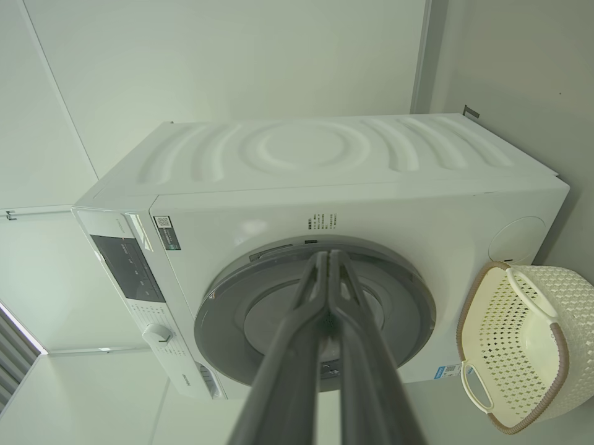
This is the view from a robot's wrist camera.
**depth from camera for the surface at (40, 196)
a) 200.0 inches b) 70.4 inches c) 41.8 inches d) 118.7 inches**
c) 41.8 inches

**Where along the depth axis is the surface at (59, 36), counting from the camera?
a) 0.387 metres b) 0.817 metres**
b) 0.817 metres

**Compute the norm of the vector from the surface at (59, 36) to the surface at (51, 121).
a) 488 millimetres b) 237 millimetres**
b) 237 millimetres

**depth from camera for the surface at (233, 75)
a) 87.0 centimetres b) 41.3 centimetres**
a) 87.0 centimetres

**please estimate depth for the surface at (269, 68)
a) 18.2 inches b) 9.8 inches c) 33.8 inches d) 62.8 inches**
c) 33.8 inches

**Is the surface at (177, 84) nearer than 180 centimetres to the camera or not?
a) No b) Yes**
b) Yes

